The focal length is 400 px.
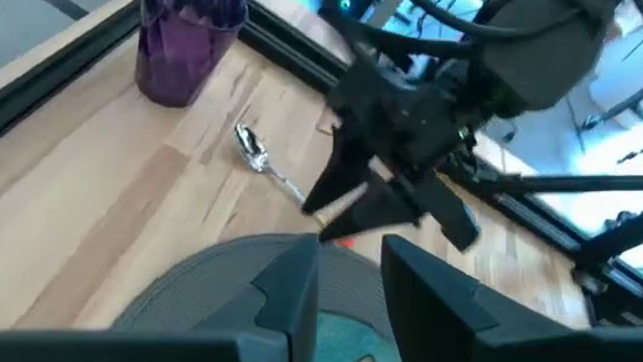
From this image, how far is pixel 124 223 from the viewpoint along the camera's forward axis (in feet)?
1.052

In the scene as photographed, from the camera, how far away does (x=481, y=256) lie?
0.542 m

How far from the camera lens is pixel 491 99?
269mm

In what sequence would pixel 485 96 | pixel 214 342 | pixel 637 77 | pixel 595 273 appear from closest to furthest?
pixel 214 342
pixel 485 96
pixel 595 273
pixel 637 77

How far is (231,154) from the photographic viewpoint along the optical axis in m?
0.416

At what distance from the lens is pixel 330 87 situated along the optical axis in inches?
21.64

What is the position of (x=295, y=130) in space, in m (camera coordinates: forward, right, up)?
(0.487, -0.032, 0.061)

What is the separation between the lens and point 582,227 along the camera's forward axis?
2.259ft

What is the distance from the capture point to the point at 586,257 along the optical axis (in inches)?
25.91

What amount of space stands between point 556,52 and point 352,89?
0.125 m

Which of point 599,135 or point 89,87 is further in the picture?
point 599,135

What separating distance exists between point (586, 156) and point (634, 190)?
3.436m

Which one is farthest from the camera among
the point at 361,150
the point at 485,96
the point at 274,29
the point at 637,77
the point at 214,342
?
the point at 637,77

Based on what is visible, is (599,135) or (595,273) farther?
(599,135)

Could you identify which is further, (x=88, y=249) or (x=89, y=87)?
(x=89, y=87)

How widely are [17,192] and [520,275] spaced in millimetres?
588

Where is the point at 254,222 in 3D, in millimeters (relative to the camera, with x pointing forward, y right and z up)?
(386, -64, -40)

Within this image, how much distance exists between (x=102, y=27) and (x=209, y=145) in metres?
0.165

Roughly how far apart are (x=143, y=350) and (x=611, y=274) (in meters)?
0.823

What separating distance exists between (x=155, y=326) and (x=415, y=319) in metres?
0.264

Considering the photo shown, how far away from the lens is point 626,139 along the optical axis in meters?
3.628

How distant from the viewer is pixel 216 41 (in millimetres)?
350

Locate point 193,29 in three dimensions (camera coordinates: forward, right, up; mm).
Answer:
(331, -106, 126)
